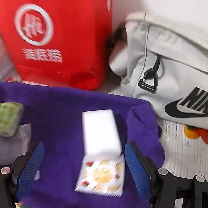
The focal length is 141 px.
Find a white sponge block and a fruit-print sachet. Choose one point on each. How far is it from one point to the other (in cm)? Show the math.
White sponge block: pixel (100, 133), depth ≈ 20.3 cm
Fruit-print sachet: pixel (100, 175), depth ≈ 18.5 cm
Offset across the image ≈ 6.1 cm
Depth offset = 20.3 − 18.5 = 1.8 cm
Distance = √(offset across the image² + depth offset²) = √(6.1² + 1.8²) = 6.4 cm
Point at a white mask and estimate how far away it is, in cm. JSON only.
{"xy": [1, 146], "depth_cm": 22.2}
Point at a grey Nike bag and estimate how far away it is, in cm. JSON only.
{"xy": [184, 80], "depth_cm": 17.7}
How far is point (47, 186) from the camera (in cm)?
18.3
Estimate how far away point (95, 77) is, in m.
0.264
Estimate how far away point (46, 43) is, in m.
0.233
